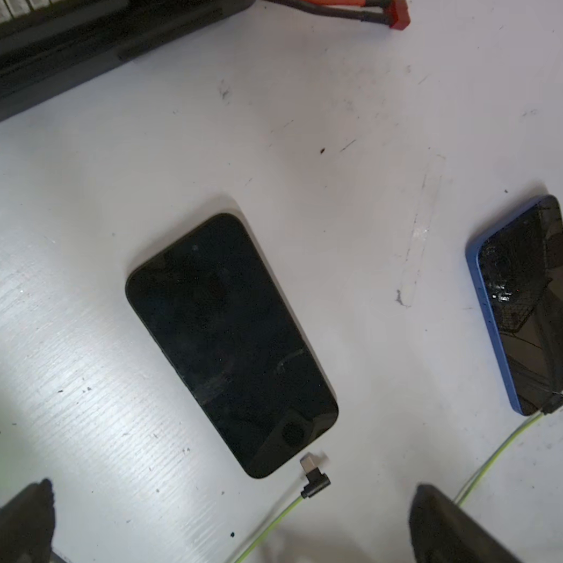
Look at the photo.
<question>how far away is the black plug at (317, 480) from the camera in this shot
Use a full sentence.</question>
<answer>As far as I can tell, the black plug at (317, 480) is 0.235 meters from the camera.</answer>
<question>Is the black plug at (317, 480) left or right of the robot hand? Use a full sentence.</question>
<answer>With respect to the fingers, the black plug at (317, 480) is located on the right.</answer>
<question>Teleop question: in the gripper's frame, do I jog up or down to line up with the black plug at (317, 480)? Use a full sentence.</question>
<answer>In the gripper's frame, the vertical direction toward the black plug at (317, 480) is down.</answer>
